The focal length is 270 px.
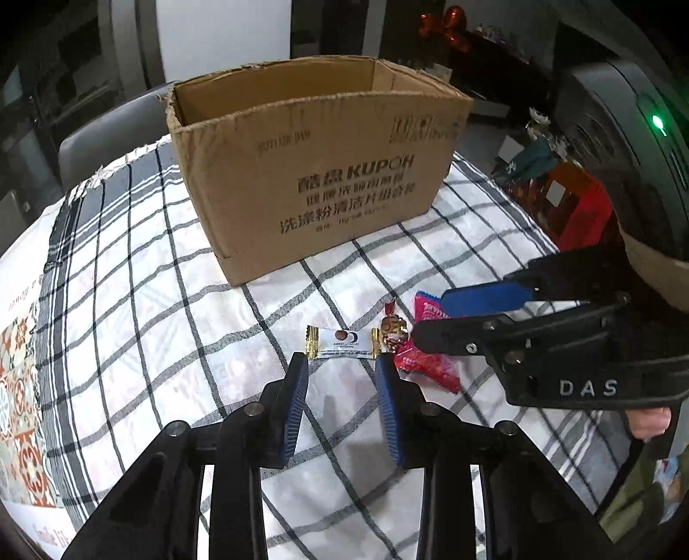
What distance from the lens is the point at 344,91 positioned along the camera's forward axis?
0.803 ft

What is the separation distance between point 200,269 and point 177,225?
84 mm

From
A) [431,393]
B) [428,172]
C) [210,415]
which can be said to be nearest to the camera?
[210,415]

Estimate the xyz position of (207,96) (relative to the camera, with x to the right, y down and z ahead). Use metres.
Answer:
(-0.127, -0.187, 0.176)

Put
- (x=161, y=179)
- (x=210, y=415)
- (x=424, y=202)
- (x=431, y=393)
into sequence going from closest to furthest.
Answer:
1. (x=210, y=415)
2. (x=431, y=393)
3. (x=424, y=202)
4. (x=161, y=179)

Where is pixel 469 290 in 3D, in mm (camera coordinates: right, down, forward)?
(75, -1, 144)

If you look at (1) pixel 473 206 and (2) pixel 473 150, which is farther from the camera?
(2) pixel 473 150

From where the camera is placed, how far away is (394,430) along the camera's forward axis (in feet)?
0.25

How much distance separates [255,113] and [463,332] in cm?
14.6

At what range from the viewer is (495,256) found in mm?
271

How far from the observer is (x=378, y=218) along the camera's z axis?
0.25 m

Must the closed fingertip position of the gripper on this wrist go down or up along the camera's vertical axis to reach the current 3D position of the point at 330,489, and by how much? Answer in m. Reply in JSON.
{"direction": "down", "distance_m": 0.103}

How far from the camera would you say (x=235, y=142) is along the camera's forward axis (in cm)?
11.4

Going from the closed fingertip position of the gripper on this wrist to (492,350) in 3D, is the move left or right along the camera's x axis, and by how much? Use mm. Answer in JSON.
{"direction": "right", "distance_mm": 58}

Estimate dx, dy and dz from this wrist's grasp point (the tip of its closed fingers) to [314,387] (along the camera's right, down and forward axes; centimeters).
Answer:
(-2.0, 3.5, 5.6)

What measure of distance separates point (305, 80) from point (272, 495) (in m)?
0.37

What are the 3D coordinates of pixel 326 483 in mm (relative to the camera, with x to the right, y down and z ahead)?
(-11, 133, 150)

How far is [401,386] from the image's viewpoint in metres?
0.09

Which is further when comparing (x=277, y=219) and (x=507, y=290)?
(x=277, y=219)

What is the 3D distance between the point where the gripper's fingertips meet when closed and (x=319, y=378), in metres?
0.07

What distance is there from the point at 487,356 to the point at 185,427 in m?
0.11

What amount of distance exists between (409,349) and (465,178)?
306 mm

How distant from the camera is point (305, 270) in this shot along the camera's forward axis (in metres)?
0.24

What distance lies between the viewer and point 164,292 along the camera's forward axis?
21.4 centimetres

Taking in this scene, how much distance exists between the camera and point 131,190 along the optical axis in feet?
0.97

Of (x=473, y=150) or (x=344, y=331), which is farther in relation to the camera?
(x=473, y=150)

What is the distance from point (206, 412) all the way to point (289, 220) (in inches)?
6.24
